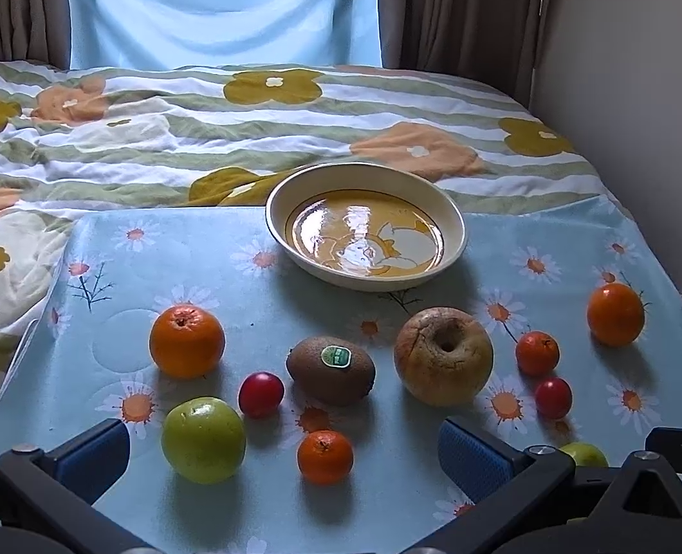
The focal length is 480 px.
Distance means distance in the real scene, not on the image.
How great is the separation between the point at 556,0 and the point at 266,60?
1024 mm

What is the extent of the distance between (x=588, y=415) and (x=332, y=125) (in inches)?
35.00

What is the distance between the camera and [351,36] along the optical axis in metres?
1.592

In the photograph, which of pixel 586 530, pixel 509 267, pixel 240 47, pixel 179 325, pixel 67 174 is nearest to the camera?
pixel 586 530

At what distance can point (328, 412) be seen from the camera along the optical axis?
33.7 centimetres

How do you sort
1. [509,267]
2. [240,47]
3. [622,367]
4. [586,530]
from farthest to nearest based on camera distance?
1. [240,47]
2. [509,267]
3. [622,367]
4. [586,530]

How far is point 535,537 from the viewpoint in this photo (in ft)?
0.208

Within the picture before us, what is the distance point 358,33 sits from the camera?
158.6 cm

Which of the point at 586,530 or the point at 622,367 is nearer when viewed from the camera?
the point at 586,530

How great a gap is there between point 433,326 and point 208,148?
0.802 m

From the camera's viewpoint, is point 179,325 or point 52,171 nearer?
point 179,325

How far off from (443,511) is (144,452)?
20.8 cm

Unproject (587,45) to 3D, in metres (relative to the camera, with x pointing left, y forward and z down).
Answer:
(-0.740, 1.162, -0.686)

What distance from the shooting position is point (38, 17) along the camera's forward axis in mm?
1215

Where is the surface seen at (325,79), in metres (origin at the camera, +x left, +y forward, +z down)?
(0.030, 1.236, -0.540)

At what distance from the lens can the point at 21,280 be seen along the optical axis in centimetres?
64.8

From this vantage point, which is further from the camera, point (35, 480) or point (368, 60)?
point (368, 60)

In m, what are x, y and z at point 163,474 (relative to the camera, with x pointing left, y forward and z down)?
(0.117, 0.284, 0.131)

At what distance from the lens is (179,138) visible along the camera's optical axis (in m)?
1.008

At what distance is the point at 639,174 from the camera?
1033 millimetres

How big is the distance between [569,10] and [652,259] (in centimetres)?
111.6

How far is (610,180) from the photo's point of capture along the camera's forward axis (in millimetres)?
1153
